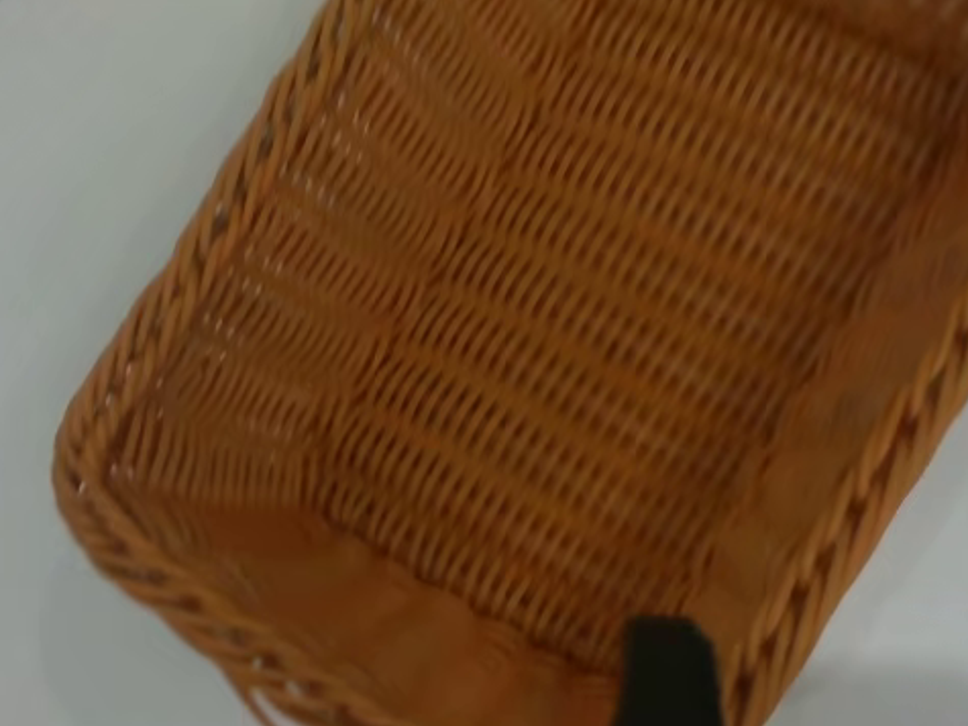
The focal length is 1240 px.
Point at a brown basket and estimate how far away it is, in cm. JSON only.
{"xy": [583, 298], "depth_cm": 40.4}
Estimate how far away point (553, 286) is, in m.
0.41
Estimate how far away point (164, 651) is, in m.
0.42
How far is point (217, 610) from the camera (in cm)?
31.7
